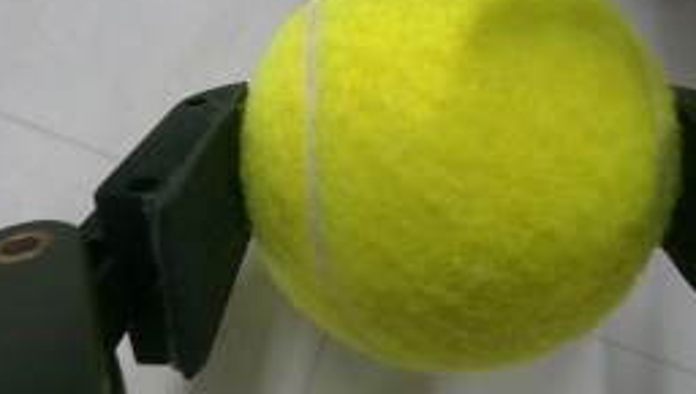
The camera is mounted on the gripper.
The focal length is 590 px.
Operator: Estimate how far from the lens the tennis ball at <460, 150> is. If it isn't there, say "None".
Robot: 6.3 cm
